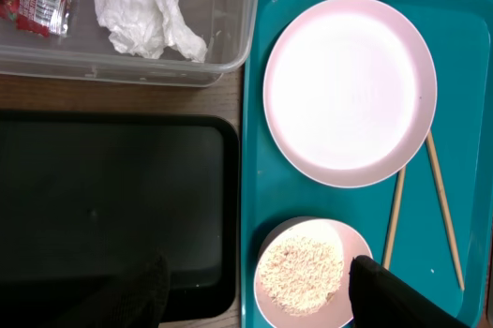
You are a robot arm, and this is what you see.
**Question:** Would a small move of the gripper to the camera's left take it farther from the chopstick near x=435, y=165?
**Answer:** Yes

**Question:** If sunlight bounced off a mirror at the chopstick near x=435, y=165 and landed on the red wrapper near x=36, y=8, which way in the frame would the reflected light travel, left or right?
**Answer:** Left

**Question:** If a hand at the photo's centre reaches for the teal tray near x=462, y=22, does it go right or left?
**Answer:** Right

